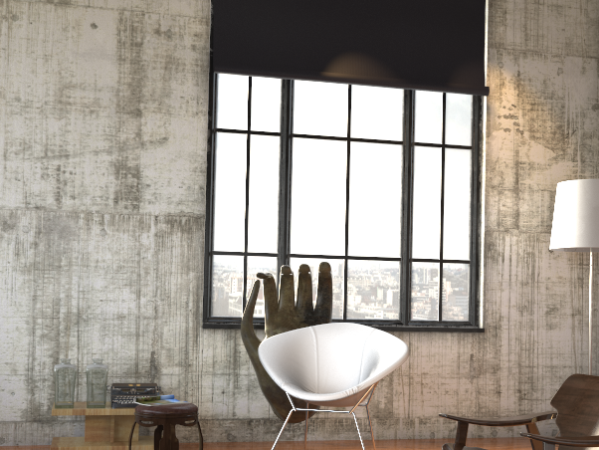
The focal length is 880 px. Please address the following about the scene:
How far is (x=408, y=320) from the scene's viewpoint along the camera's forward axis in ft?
25.5

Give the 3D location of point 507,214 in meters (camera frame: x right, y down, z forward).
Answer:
(1.89, -0.09, 7.97)

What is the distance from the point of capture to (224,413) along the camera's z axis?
7.23 m

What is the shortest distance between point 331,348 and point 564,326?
110 inches

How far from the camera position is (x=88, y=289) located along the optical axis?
23.2 feet

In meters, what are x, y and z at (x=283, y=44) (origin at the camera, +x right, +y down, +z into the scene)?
(-0.14, -1.53, 7.58)

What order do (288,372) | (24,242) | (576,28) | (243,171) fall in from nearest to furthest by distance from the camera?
(288,372)
(24,242)
(243,171)
(576,28)

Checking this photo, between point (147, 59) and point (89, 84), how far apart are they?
519mm

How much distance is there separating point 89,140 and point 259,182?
4.73 ft

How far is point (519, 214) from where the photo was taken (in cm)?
800

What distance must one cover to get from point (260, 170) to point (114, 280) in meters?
1.54

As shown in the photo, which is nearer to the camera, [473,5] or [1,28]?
[1,28]

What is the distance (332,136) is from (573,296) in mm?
2666

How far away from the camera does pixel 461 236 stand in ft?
26.1

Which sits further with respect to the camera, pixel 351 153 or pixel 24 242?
pixel 351 153

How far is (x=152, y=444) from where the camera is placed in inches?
257

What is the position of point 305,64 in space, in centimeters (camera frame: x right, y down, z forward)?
(6, -136, 760)

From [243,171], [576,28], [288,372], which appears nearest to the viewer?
[288,372]

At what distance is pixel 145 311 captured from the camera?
715 cm

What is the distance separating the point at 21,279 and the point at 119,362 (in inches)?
39.9

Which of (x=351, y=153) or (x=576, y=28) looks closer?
(x=351, y=153)

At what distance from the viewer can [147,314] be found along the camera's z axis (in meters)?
7.16

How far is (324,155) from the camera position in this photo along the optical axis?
7720 mm
